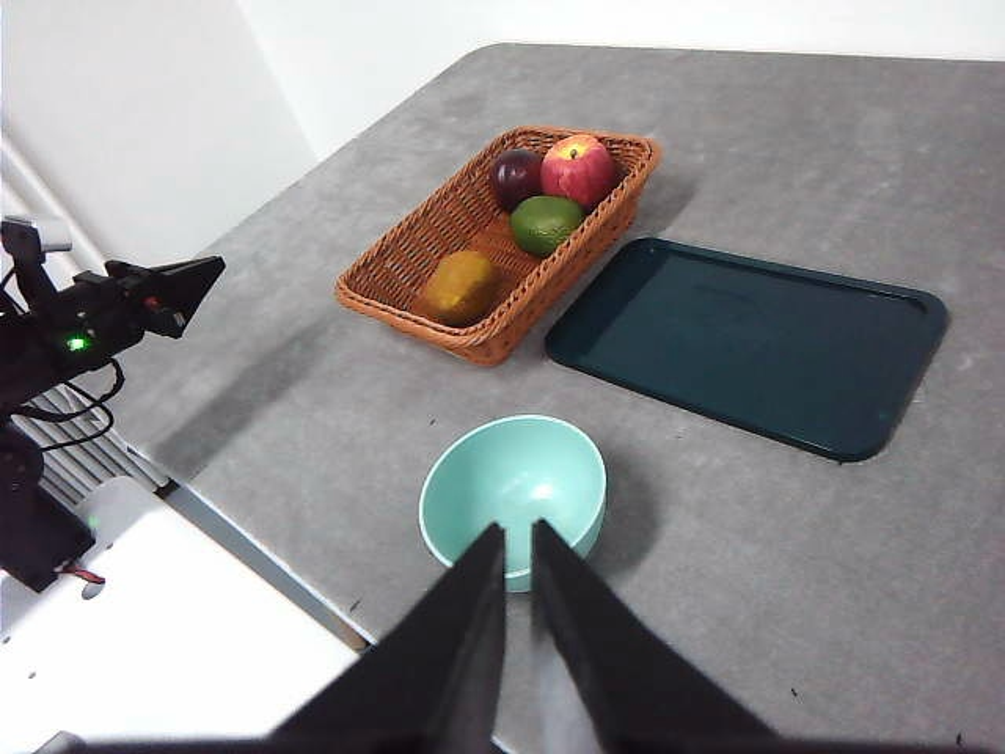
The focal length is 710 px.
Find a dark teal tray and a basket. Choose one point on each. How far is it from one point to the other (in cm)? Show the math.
Dark teal tray: at (748, 338), depth ≈ 54.0 cm
Basket: at (495, 237), depth ≈ 71.5 cm
Difference across the image ≈ 22.6 cm
Depth difference = 71.5 − 54.0 = 17.5 cm
Straight-line distance = √(difference across the image² + depth difference²) = √(22.6² + 17.5²) = 28.6 cm
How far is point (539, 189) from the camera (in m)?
0.68
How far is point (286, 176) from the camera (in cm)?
167.6
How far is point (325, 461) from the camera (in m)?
0.58
